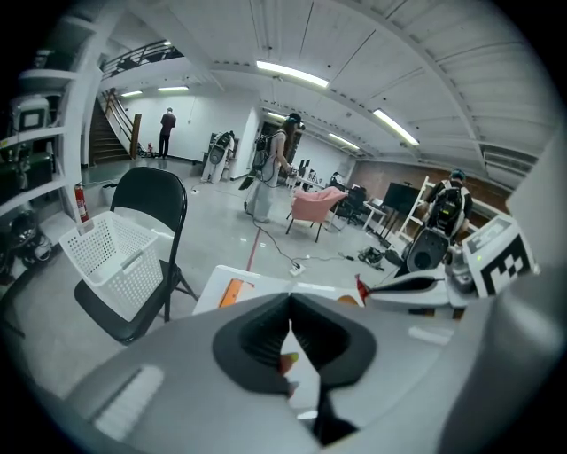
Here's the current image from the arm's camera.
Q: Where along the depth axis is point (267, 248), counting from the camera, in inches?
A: Point (267, 248) is at a depth of 59.6 in.
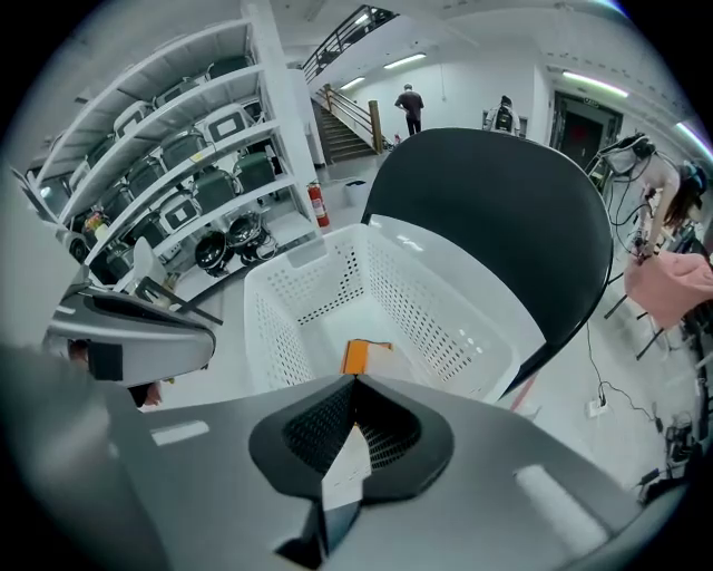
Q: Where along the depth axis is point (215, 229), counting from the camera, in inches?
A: Point (215, 229) is at a depth of 50.1 in.
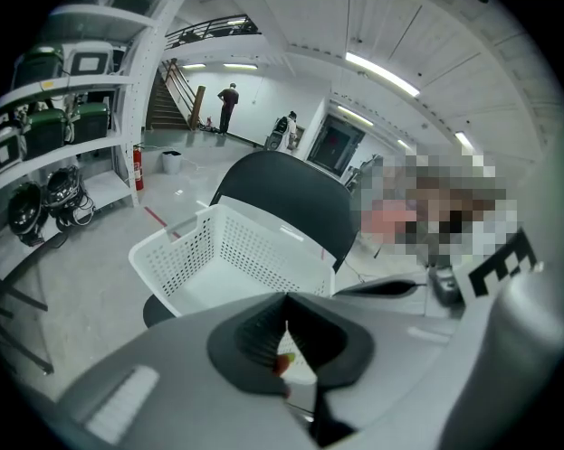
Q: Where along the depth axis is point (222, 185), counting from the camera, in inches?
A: Point (222, 185) is at a depth of 15.8 in.
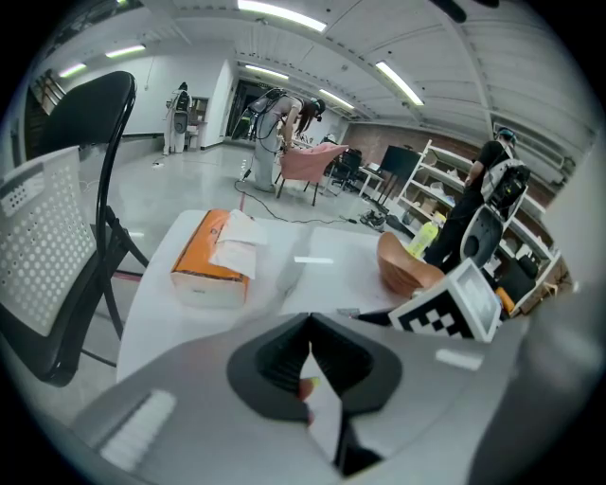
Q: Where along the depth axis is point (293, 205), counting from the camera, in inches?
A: Point (293, 205) is at a depth of 65.0 in.
